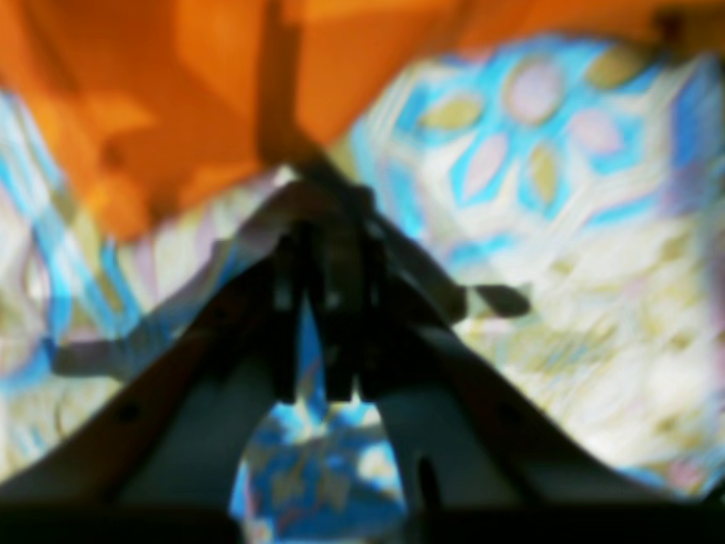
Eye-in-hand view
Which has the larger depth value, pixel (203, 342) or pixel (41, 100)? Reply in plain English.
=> Pixel (41, 100), it's more distant.
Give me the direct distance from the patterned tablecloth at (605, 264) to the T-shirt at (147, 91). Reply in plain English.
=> Just about 5.5 inches.
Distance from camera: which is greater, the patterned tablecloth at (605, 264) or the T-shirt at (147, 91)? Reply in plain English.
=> The patterned tablecloth lies farther out.
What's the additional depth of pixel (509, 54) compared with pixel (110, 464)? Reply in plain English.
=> Roughly 2.3 inches farther from the camera.
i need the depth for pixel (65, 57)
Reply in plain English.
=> Approximately 3.8 inches.
